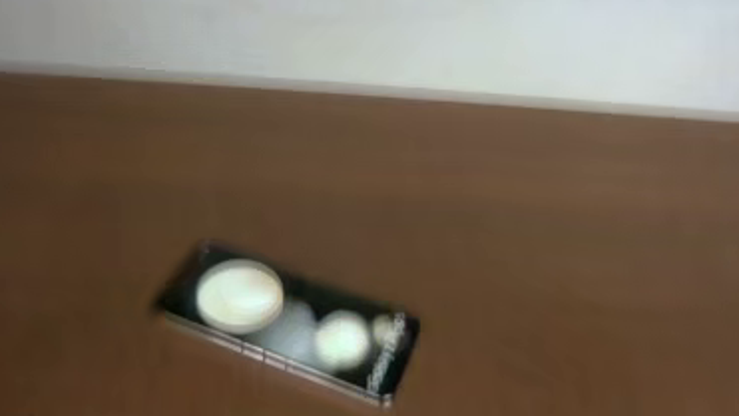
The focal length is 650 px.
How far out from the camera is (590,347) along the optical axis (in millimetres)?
431

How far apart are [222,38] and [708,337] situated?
46.3 centimetres

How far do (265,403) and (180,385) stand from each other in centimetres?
5.3

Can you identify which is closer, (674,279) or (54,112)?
(674,279)

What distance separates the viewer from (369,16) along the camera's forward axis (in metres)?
0.583

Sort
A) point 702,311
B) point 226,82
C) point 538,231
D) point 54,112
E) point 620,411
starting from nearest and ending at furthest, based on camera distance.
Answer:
point 620,411 < point 702,311 < point 538,231 < point 54,112 < point 226,82

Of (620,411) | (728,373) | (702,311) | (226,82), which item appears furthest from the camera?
(226,82)

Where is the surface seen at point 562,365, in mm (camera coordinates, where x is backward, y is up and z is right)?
(-418, -103, 126)

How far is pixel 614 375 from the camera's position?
16.37 inches

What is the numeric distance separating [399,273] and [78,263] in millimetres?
224

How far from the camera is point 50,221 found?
0.467m

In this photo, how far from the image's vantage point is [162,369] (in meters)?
0.387

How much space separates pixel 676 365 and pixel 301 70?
0.403m

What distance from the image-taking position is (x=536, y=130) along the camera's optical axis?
61.5cm

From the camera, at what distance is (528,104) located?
0.647 m

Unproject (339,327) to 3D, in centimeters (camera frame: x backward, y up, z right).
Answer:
(-41.5, -7.8, -1.9)

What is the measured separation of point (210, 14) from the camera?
22.60 inches

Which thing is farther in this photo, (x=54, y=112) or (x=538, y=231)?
(x=54, y=112)

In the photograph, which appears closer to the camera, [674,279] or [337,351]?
[337,351]

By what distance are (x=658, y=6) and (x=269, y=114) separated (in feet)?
1.184

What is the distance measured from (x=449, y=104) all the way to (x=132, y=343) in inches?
14.70

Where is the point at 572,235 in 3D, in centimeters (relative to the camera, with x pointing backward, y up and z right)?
(-51.1, -2.2, 16.0)

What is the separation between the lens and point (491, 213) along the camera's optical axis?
20.56 inches
